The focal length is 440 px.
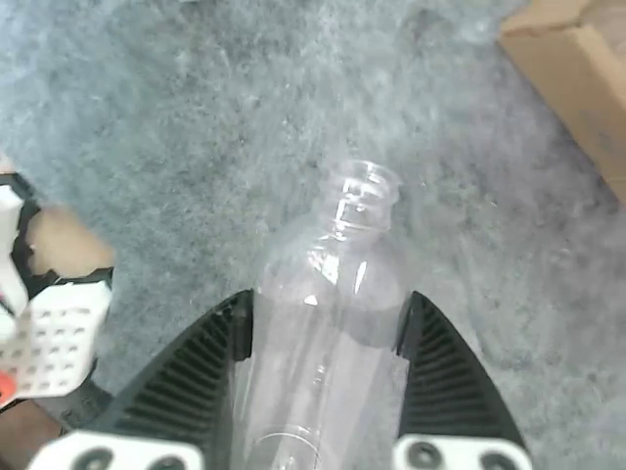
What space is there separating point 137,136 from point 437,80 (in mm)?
120

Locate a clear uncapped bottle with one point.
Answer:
(338, 264)

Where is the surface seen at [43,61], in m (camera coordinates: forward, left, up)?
(0.166, 0.105, 0.066)

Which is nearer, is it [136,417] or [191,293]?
[136,417]

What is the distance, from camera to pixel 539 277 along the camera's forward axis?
0.203 m

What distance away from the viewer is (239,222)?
0.192 meters

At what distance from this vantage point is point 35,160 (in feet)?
0.586

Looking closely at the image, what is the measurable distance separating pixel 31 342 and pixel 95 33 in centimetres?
13.7

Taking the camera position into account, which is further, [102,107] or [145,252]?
[145,252]

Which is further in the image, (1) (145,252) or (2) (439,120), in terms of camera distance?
(1) (145,252)

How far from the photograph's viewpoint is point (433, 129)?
177 millimetres

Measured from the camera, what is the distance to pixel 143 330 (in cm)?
21.0

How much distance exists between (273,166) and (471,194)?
85 mm

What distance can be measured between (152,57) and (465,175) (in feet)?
0.433

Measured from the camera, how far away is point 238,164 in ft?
0.599

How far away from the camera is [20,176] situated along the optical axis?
181 millimetres

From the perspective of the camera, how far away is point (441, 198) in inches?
7.39

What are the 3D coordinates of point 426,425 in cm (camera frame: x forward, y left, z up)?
(8.6, -2.0, -3.7)
